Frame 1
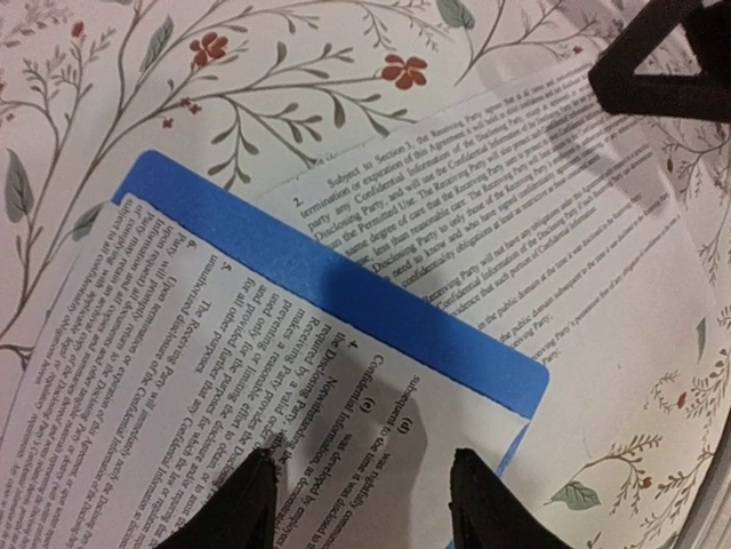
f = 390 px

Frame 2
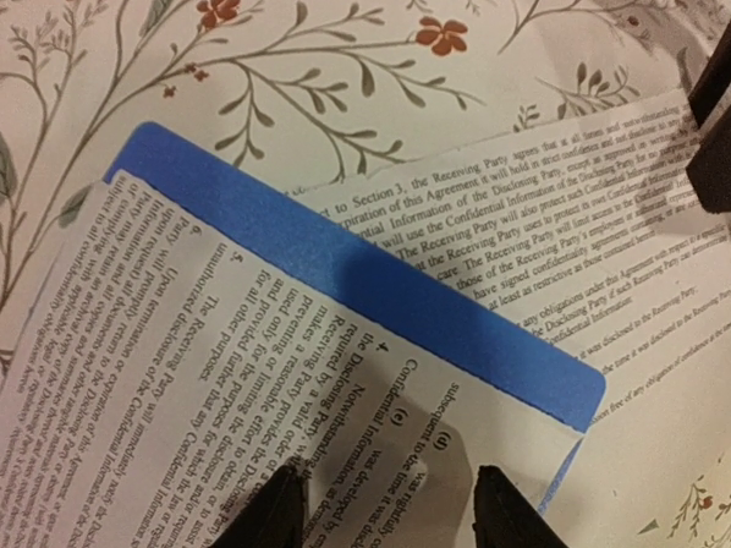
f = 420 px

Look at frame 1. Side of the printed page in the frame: right.
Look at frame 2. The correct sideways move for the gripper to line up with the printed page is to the right.
